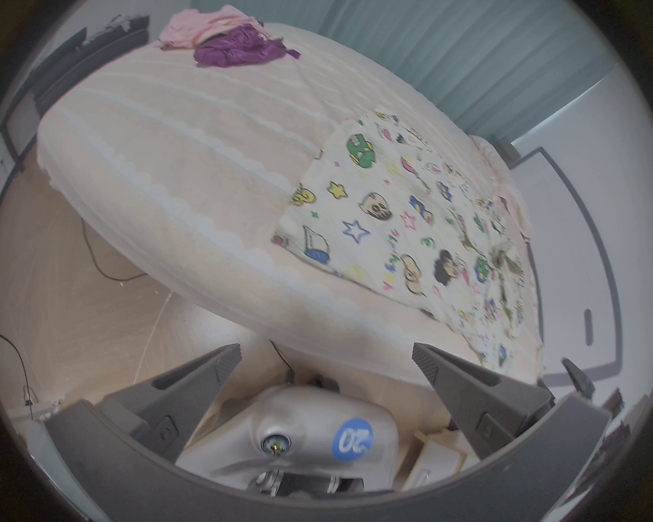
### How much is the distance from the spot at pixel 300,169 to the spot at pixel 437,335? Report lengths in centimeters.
25.4

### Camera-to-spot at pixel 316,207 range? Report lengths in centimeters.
16.9

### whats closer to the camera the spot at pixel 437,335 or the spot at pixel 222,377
spot at pixel 222,377

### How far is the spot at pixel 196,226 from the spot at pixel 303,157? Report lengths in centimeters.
13.7

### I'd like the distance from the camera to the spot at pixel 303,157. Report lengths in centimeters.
18.6

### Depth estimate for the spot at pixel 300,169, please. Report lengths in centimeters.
17.8

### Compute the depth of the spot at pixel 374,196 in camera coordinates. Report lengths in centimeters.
20.7

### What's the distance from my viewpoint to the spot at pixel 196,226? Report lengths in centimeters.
12.6

